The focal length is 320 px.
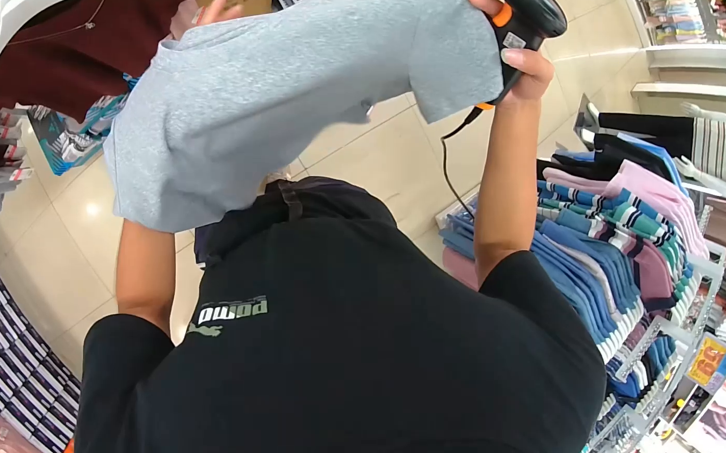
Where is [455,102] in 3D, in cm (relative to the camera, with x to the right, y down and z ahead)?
(10.0, -12.8, 30.8)

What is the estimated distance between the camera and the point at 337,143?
129.3cm

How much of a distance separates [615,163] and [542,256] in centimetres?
57.3

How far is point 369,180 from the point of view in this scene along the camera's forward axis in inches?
59.37

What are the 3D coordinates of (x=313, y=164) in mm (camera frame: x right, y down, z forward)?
(-207, -260, 1321)

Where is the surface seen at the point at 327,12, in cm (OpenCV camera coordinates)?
(-2.3, -17.7, 22.0)

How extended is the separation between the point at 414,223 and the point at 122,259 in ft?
4.504

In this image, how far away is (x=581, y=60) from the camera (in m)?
1.611

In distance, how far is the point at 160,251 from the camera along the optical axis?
1.065 feet

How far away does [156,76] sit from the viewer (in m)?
0.239

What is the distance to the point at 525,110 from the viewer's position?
0.324 metres

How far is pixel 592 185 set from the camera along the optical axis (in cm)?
89.2

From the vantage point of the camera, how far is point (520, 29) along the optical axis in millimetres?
222

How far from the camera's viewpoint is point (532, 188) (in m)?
0.379
